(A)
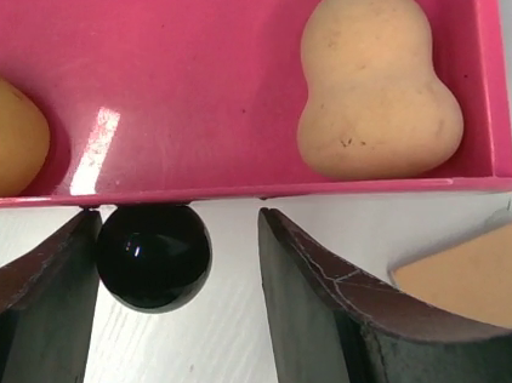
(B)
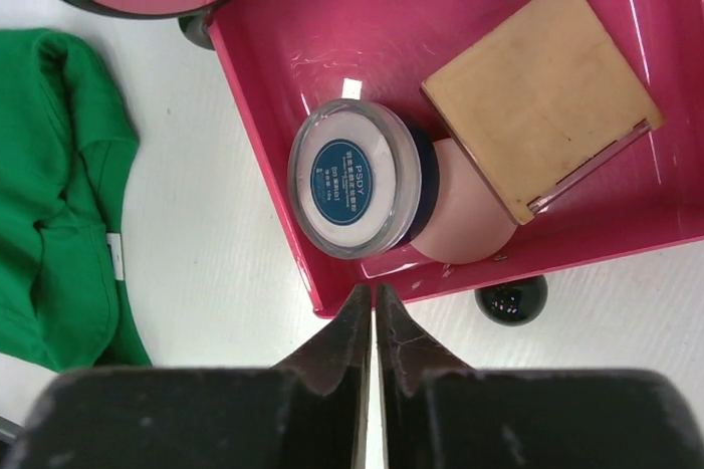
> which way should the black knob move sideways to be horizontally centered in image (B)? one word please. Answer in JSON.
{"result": "left"}
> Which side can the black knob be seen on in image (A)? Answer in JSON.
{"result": "left"}
